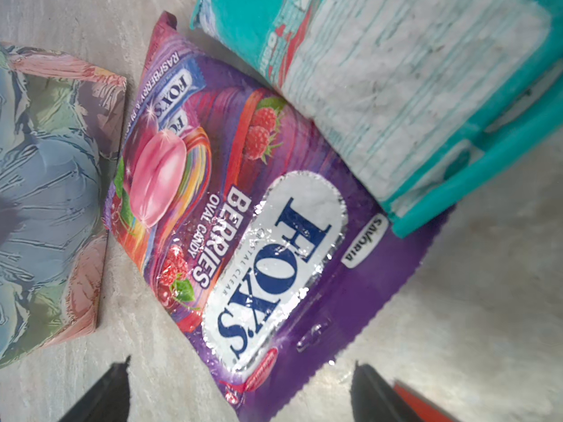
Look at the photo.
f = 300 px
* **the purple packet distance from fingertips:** 5.4 cm
